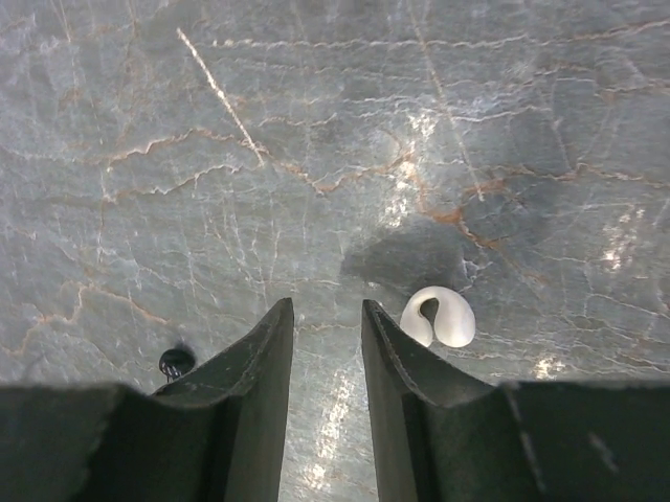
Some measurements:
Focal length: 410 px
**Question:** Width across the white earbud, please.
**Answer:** 0.027 metres

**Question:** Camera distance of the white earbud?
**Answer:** 0.147 metres

